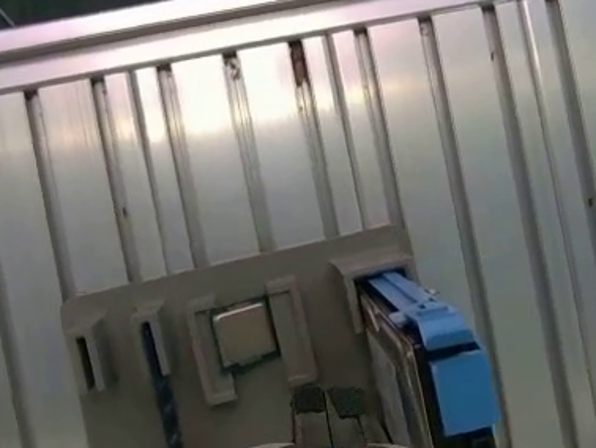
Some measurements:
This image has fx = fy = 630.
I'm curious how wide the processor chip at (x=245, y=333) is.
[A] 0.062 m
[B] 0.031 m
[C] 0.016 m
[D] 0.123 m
[B] 0.031 m
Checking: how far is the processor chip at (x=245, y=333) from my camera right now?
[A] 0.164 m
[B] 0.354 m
[B] 0.354 m
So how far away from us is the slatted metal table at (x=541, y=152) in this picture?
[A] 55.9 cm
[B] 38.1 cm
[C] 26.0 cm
[B] 38.1 cm
